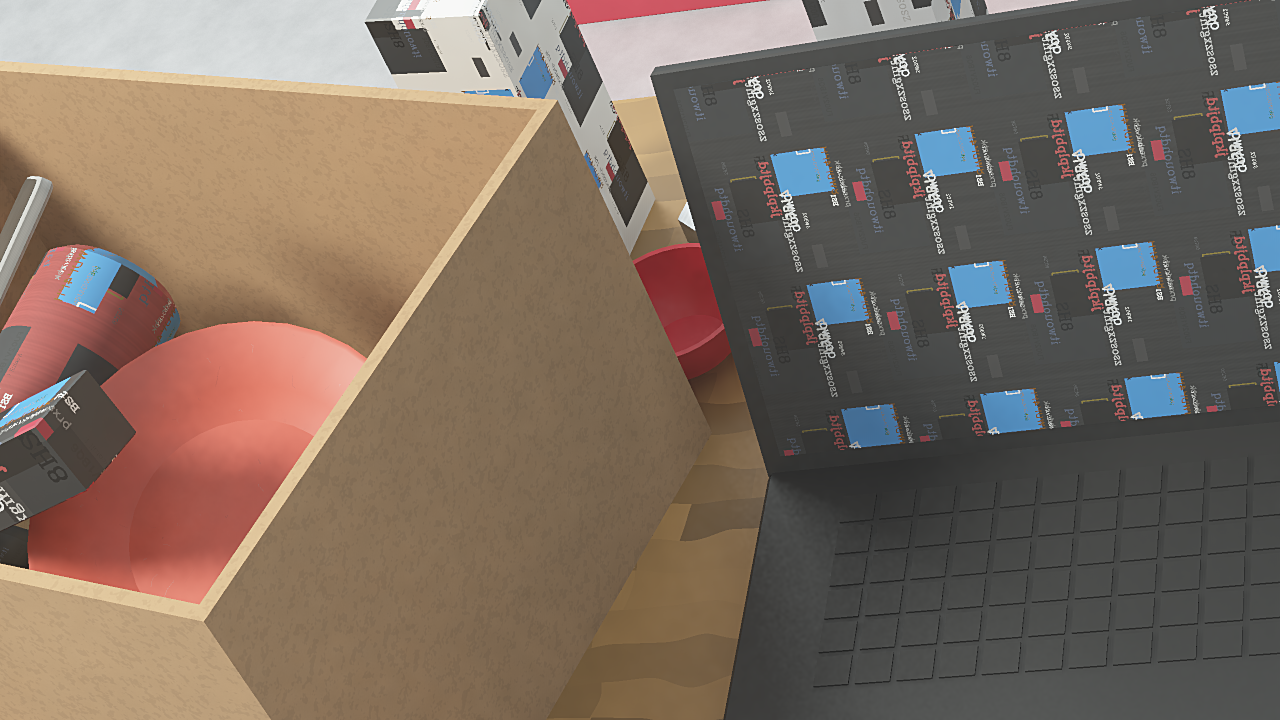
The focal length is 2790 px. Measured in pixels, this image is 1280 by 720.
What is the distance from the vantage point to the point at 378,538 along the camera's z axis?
1159 millimetres

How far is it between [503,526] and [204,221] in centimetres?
29.4

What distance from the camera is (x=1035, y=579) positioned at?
4.013 ft

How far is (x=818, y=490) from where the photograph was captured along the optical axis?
1.31 meters

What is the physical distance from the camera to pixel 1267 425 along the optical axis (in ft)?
4.08

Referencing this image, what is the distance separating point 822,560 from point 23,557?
16.40 inches

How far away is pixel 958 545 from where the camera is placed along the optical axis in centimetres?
125.4

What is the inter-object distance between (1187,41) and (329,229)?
44.7 centimetres

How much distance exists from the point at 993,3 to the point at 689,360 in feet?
5.52

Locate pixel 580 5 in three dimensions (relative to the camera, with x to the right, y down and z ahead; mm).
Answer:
(-68, -404, 3176)

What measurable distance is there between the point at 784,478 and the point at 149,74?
1.205ft

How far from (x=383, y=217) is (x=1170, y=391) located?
0.39 metres

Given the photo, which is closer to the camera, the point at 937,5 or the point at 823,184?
the point at 823,184

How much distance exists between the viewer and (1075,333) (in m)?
1.25

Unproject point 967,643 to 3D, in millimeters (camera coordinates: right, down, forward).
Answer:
(142, 123, 1212)

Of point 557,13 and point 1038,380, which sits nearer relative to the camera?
point 1038,380

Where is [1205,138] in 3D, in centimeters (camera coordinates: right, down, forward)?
(24.0, -9.4, 118.1)

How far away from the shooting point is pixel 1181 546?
47.58 inches

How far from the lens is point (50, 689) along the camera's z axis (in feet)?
3.92

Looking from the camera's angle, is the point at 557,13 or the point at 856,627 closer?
the point at 856,627

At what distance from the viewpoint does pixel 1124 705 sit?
1160 millimetres
